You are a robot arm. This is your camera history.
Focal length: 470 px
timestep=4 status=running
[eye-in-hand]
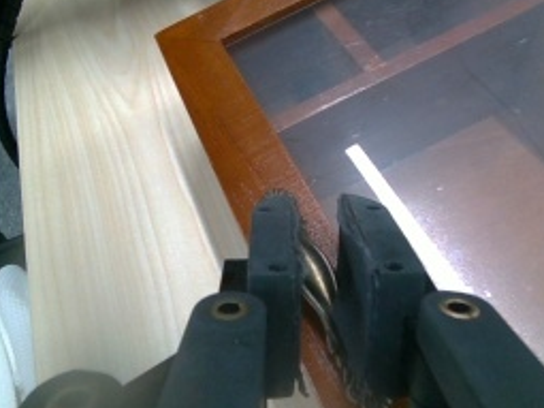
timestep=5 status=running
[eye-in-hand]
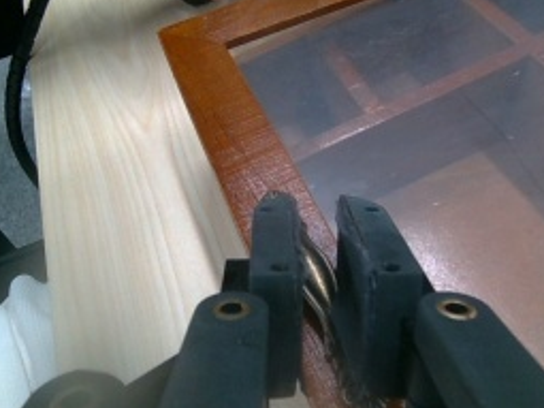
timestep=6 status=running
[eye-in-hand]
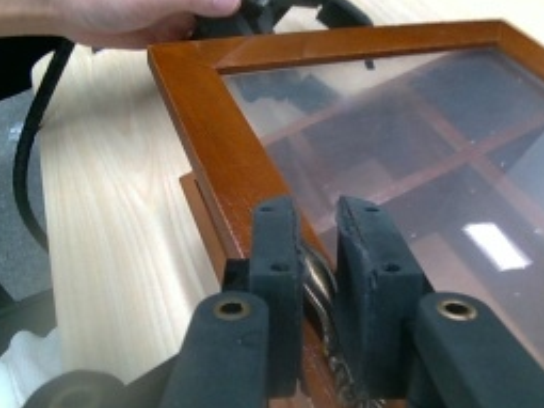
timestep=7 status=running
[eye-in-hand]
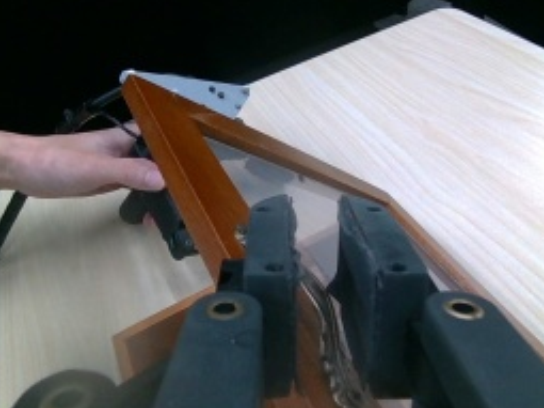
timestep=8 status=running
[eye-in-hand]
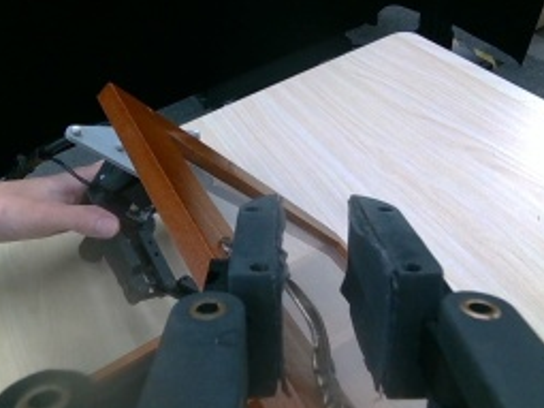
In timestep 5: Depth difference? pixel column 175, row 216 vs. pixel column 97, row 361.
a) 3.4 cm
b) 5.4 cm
a

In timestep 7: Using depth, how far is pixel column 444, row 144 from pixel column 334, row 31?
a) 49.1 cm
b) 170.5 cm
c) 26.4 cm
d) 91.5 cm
d

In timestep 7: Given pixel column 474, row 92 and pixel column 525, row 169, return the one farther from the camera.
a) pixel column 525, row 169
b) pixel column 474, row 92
b

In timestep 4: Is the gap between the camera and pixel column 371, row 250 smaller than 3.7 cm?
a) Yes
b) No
b

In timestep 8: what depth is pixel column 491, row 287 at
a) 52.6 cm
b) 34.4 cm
b

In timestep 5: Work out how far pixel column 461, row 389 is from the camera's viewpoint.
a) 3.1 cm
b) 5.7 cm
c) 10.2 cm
b

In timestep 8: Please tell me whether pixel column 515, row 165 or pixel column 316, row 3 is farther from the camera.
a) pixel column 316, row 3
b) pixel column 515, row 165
a

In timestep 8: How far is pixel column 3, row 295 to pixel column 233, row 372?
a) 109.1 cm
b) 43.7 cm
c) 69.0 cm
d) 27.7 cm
b

